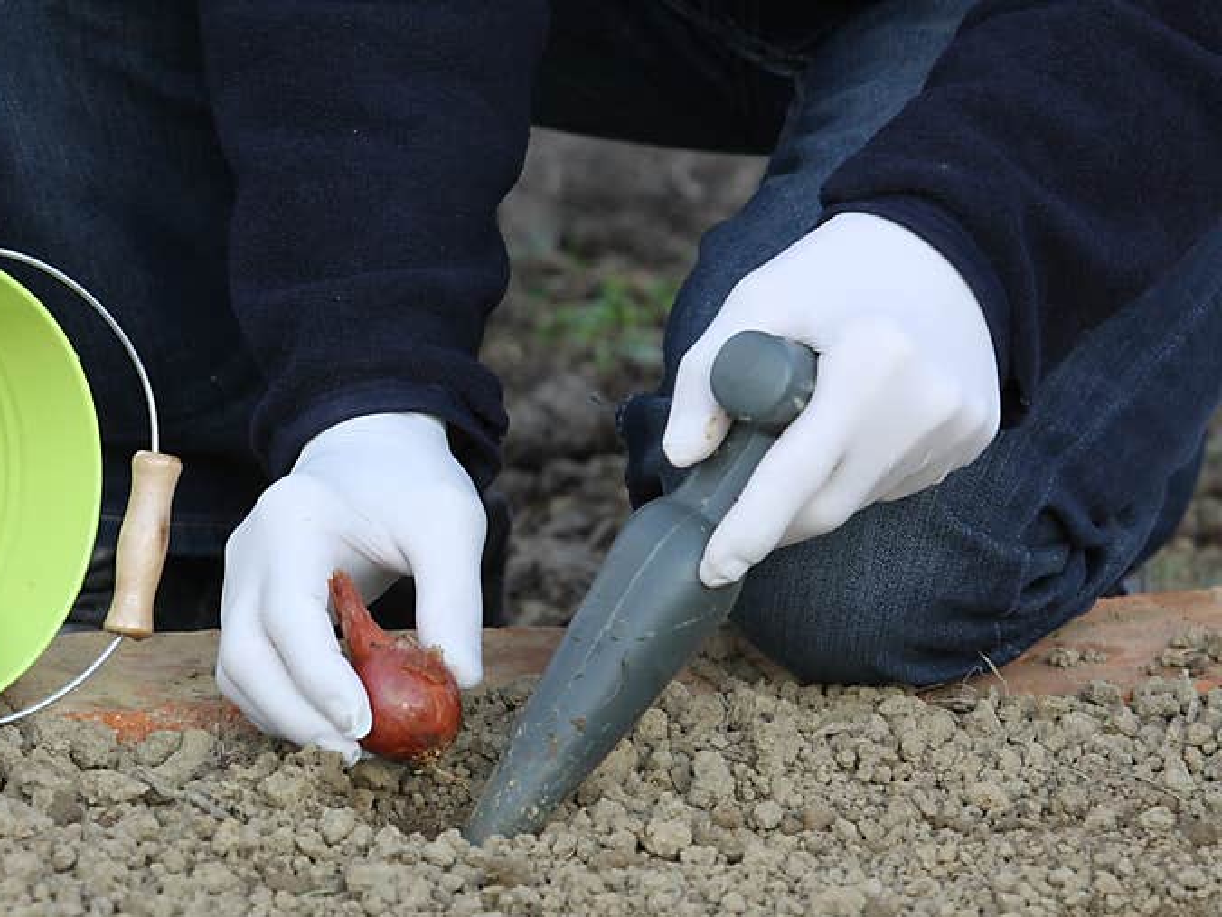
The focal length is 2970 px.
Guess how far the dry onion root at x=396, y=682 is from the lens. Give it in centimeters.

About 92.8 centimeters.

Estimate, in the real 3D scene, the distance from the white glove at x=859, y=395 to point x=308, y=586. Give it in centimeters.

About 19.0 centimeters.

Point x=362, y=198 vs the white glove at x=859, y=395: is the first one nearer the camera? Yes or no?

No.

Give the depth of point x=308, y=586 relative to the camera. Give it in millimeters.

About 947 millimeters.

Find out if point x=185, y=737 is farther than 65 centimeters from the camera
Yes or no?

Yes.

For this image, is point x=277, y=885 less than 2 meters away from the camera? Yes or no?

Yes.

